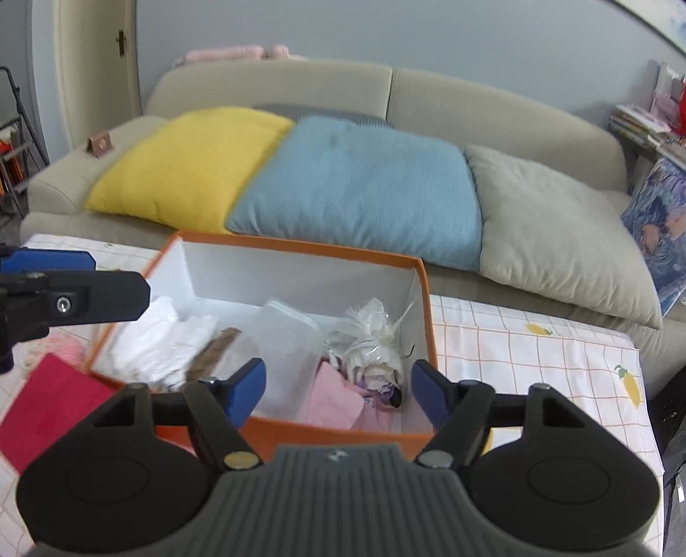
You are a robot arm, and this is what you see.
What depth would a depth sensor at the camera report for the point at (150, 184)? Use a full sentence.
Measured from the camera, the point at (150, 184) is 52.3 cm away.
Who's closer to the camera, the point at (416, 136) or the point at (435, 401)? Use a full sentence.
Out of the point at (416, 136) and the point at (435, 401), closest to the camera is the point at (435, 401).
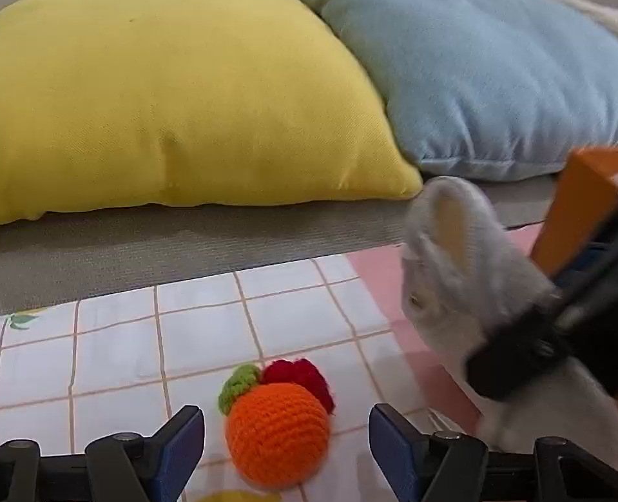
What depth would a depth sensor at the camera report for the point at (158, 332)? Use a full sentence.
Measured from the camera, the point at (158, 332) is 24.1 cm away.
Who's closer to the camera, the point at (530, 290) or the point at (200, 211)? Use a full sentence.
Out of the point at (530, 290) and the point at (200, 211), closest to the camera is the point at (530, 290).
